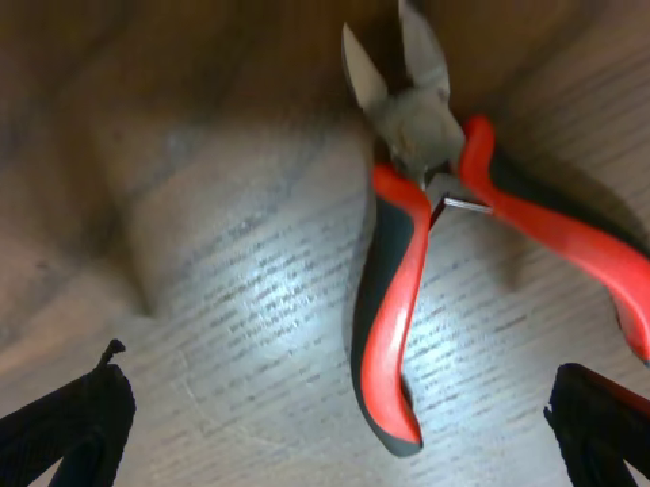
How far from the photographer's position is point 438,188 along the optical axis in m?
0.087

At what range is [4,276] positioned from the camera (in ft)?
0.345

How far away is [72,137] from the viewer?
0.295ft

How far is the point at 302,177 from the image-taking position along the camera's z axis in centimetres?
9.4

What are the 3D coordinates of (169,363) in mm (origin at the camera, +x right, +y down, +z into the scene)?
(-41, 32, 118)

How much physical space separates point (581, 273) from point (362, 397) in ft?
0.203

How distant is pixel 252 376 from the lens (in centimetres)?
12.0

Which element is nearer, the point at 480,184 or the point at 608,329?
the point at 480,184

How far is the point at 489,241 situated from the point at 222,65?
69 millimetres

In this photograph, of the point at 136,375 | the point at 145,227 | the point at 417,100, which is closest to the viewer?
the point at 417,100

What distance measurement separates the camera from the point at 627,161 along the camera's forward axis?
0.092 meters

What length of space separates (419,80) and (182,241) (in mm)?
62

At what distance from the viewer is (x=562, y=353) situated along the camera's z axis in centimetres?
11.7

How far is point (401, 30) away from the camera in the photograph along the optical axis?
81 mm

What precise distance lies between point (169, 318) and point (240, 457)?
0.055 meters

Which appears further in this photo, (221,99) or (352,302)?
(352,302)

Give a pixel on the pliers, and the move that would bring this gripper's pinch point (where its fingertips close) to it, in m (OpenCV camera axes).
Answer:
(429, 149), offset (0.017, -0.052, -0.014)

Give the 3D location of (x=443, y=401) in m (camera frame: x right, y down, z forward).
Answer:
(0.034, 0.045, 0.125)
